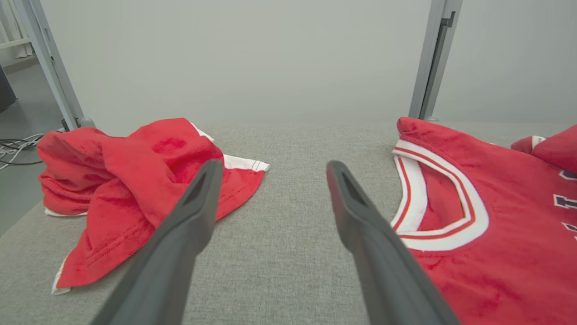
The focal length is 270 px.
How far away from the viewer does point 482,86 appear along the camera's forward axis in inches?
26.35

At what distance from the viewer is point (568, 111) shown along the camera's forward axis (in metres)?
0.679

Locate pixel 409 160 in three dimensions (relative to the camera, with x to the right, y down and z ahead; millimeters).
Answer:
(140, -2, 316)

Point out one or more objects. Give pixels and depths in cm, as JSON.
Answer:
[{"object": "crumpled garment", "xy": [138, 180], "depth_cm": 23.1}, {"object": "jersey", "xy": [511, 224], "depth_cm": 22.4}]

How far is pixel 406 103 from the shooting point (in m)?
0.708

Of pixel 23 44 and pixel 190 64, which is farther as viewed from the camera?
pixel 23 44

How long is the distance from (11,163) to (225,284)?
4.550ft

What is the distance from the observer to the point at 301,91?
713mm

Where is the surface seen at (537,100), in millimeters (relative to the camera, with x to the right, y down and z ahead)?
(631, -158, 673)

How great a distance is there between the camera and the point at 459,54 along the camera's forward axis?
63.5cm

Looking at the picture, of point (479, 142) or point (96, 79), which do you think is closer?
point (479, 142)

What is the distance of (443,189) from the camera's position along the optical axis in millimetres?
271

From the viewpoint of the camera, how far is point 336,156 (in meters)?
0.346

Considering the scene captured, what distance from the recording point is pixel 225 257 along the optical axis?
0.752 feet

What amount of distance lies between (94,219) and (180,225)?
20.6 centimetres

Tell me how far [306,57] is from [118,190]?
0.547 metres

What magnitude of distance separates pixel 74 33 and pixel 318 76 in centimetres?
65.7
